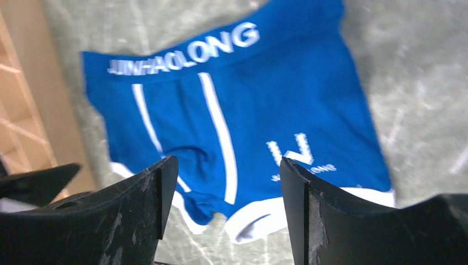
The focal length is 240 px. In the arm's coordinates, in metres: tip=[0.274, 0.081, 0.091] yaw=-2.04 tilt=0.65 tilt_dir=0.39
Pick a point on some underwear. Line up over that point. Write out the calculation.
Underwear: pixel (246, 97)
Going straight down, the gripper lands at: (273, 120)
Offset right in the picture ≈ -0.022 m
Offset up in the picture ≈ 0.018 m
Picture right, in the arm's axes = (cos(yaw), sin(yaw)) = (cos(-2.04), sin(-2.04)) = (-0.452, -0.892)
Picture up, in the arm's axes = (-sin(yaw), cos(yaw)) = (0.892, -0.452)
Move = offset right · picture right + offset up · picture up = -0.022 · (-0.452, -0.892) + 0.018 · (0.892, -0.452) = (0.026, 0.011) m
New position = tip + move = (0.274, 0.081) + (0.026, 0.011) = (0.300, 0.092) m
Length of the move = √(0.026² + 0.011²) = 0.028 m
Already lined up (within 0.02 m)? 0.028 ≥ 0.02, so no
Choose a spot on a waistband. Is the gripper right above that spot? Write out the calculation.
Waistband: pixel (286, 19)
Going straight down, the gripper lands at: (273, 120)
Offset right in the picture ≈ 0.005 m
Offset up in the picture ≈ 0.079 m
Picture right, in the arm's axes = (cos(yaw), sin(yaw)) = (cos(-2.04), sin(-2.04)) = (-0.452, -0.892)
Picture up, in the arm's axes = (-sin(yaw), cos(yaw)) = (0.892, -0.452)
Move = offset right · picture right + offset up · picture up = 0.005 · (-0.452, -0.892) + 0.079 · (0.892, -0.452) = (0.068, -0.040) m
New position = tip + move = (0.274, 0.081) + (0.068, -0.040) = (0.342, 0.041) m
Length of the move = √(0.068² + (-0.040)²) = 0.079 m
Lined up (within 0.02 m)? 0.079 ≥ 0.02, so no
